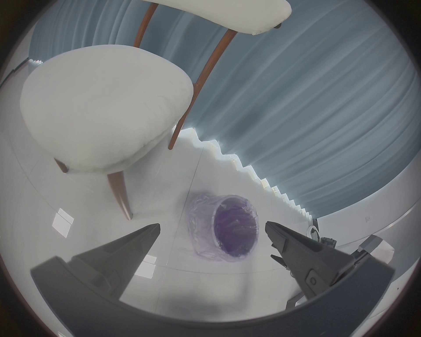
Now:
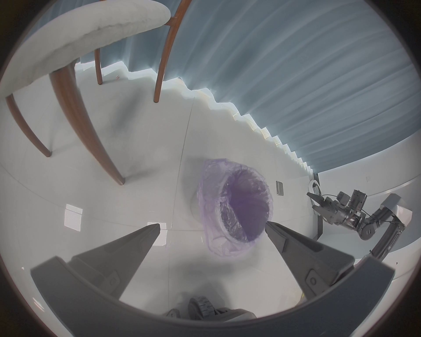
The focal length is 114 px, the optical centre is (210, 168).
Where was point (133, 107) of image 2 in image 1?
[150, 150]
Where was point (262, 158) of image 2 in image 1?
[260, 207]
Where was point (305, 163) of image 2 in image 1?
[304, 209]
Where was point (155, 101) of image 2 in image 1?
[169, 147]
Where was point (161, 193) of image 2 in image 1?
[162, 233]
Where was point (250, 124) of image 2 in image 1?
[250, 175]
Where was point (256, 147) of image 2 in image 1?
[254, 196]
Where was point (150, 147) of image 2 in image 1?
[159, 191]
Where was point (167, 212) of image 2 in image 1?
[165, 250]
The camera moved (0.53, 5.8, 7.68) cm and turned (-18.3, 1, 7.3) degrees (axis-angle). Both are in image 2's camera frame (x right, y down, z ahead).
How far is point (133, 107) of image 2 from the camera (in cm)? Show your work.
Same point in image 1: (150, 150)
Lens distortion: too large to triangulate
Depth by eye ≈ 43.1 cm
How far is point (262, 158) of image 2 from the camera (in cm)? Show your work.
Same point in image 1: (260, 207)
Lens distortion: too large to triangulate
Depth by eye ≈ 81.7 cm
